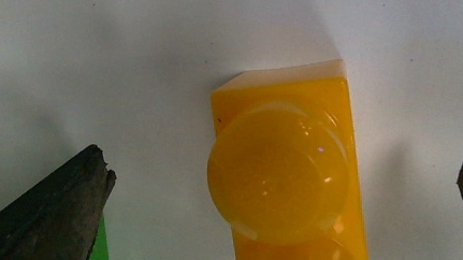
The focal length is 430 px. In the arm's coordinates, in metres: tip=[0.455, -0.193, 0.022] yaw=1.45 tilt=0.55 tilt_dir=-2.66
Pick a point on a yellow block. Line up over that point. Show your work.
Yellow block: at (281, 173)
Going straight down, the gripper lands at: (280, 161)
Offset right in the image ≈ 0.006 m
Offset up in the image ≈ 0.004 m
Image right, in the arm's axes = (cos(yaw), sin(yaw)) = (cos(1.45), sin(1.45)) = (0.121, 0.993)
Image up, in the arm's axes = (-sin(yaw), cos(yaw)) = (-0.993, 0.121)
Move = offset right · image right + offset up · image up = 0.006 · (0.121, 0.993) + 0.004 · (-0.993, 0.121) = (-0.003, 0.006) m
New position = tip + move = (0.455, -0.193) + (-0.003, 0.006) = (0.452, -0.187) m
Length of the move = √((-0.003)² + 0.006²) = 0.007 m
Lined up before moving (within 0.02 m)? 0.007 < 0.02, so yes
